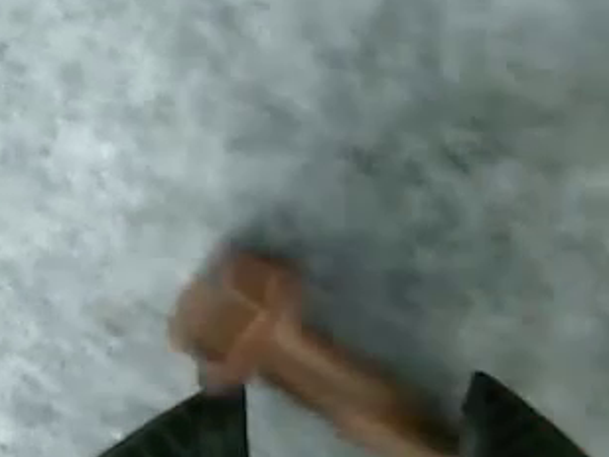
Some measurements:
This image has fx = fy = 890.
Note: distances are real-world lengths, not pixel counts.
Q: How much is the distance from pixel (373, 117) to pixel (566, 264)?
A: 3.3 cm
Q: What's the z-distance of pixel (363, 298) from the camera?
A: 12.1 cm
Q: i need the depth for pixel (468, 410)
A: 12.0 cm
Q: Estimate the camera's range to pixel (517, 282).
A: 11.9 cm
